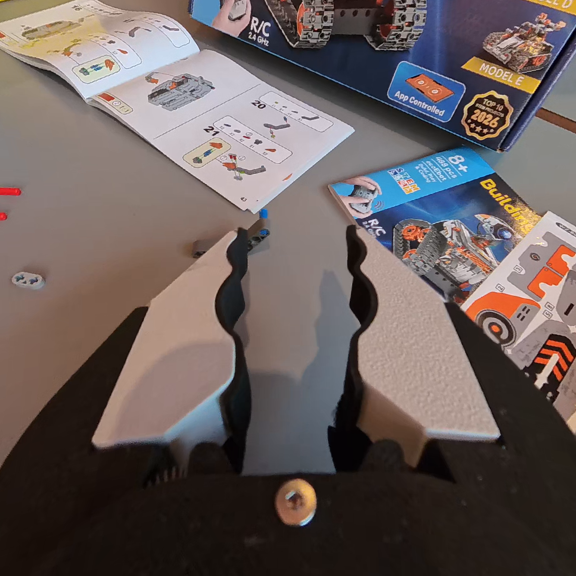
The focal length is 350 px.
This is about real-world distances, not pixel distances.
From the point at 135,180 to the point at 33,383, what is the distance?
139 mm

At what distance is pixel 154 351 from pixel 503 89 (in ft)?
0.862

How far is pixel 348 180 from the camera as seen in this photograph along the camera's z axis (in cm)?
23.9

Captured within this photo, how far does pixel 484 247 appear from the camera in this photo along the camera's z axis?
21.5 cm

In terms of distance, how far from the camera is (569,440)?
0.062 m

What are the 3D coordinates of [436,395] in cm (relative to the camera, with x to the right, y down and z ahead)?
(3.0, 2.1, 7.0)

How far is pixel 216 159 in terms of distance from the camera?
0.251 meters

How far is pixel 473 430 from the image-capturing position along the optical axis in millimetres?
64

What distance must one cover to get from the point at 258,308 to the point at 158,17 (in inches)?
12.79

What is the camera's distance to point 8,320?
0.187 m

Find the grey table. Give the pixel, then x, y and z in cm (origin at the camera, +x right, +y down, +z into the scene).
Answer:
(90, 294), at (-10.7, 0.2, 19.5)

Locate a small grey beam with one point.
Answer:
(201, 246)

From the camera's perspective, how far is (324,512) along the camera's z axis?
0.052 metres

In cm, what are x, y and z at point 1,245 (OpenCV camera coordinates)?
(-16.7, -2.7, 21.0)

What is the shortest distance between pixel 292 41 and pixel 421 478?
0.328 meters

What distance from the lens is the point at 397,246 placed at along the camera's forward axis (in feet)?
0.700
